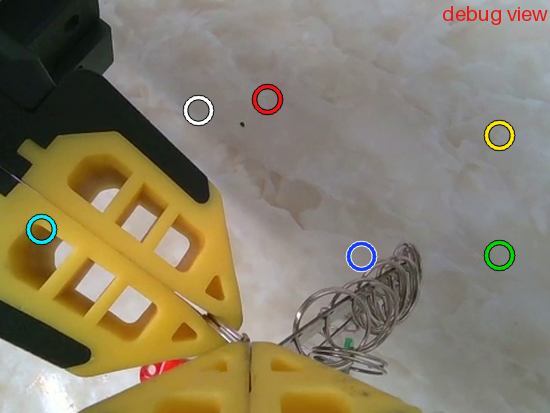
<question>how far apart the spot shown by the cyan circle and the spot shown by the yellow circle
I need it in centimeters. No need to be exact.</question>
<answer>Approx. 28 cm</answer>
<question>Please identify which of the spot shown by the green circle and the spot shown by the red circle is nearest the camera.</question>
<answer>The spot shown by the green circle</answer>
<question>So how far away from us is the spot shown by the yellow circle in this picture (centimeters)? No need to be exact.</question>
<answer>Approx. 29 cm</answer>
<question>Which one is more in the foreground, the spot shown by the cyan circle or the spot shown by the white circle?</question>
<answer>The spot shown by the cyan circle</answer>
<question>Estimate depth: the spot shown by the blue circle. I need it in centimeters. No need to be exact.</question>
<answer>Approx. 27 cm</answer>
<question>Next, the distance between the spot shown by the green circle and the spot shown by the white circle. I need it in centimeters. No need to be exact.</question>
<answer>Approx. 22 cm</answer>
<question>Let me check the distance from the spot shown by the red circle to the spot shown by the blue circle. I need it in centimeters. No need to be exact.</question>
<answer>Approx. 13 cm</answer>
